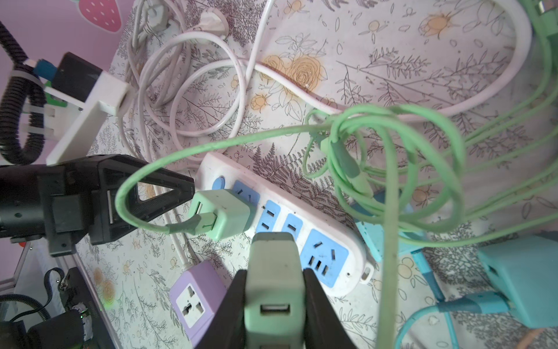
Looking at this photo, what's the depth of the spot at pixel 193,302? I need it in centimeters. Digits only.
21.9
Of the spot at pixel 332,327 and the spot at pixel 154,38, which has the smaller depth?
spot at pixel 332,327
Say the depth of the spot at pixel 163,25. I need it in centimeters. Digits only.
30.1
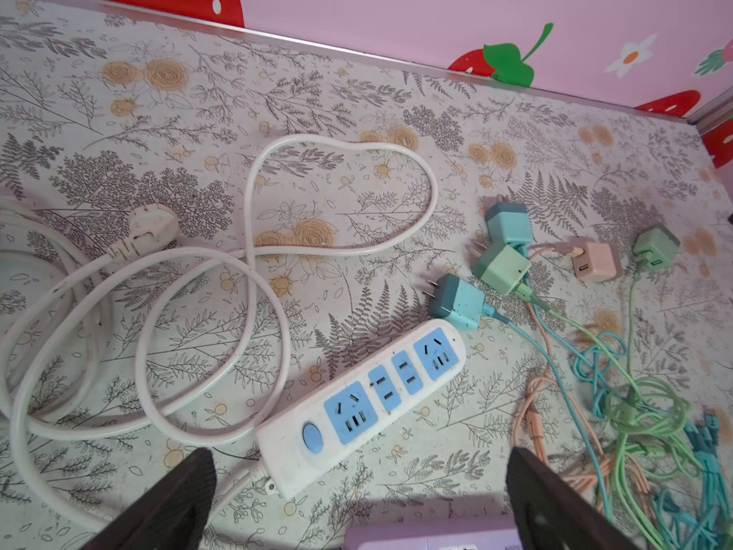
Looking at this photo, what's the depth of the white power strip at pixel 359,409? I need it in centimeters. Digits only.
23.7
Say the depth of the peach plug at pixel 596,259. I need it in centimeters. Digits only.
35.7
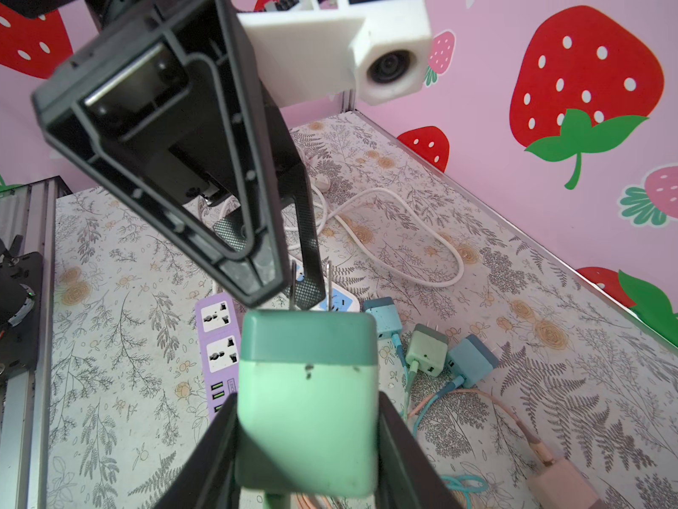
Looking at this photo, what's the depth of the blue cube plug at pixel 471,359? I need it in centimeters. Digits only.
36.1
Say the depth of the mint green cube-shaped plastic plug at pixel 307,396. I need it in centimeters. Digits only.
7.7
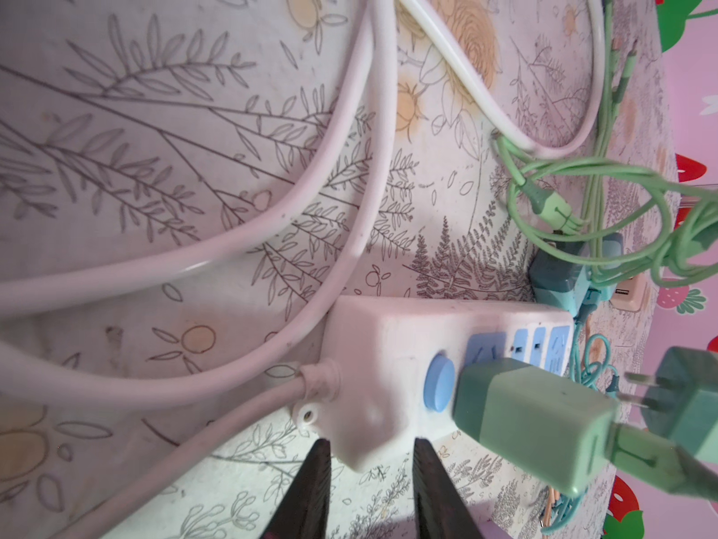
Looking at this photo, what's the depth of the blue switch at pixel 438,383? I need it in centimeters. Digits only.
10.4
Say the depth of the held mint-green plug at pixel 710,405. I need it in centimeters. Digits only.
9.8
